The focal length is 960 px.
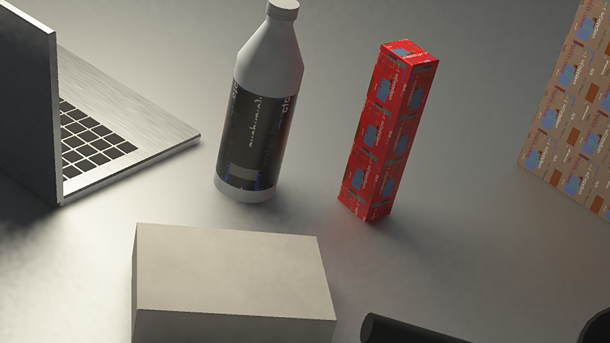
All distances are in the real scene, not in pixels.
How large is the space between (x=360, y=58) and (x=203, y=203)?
0.435 m

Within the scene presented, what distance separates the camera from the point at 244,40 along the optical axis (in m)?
1.287

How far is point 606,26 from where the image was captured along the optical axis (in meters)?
1.037

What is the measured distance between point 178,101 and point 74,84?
0.119 meters

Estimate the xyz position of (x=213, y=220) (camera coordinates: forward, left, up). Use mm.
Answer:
(944, 90, -49)

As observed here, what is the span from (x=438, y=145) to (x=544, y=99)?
0.136m

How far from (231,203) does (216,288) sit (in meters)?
0.188

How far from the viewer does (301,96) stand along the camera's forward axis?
46.97 inches

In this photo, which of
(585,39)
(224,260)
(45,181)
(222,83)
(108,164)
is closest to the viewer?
(224,260)

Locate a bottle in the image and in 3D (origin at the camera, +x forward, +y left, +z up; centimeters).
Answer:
[261, 107], at (92.0, 4.2, 6.1)

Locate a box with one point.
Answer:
(228,287)

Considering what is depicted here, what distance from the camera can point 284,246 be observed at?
0.865 m

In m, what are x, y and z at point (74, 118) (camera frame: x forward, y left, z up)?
(1.020, 0.245, 0.056)

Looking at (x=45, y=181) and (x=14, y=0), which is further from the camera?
(x=14, y=0)

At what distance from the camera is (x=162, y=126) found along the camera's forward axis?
3.429 ft

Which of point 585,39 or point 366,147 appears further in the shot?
point 585,39

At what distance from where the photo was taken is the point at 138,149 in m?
0.998

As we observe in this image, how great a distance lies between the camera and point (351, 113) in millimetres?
1184

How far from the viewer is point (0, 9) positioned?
0.811 metres
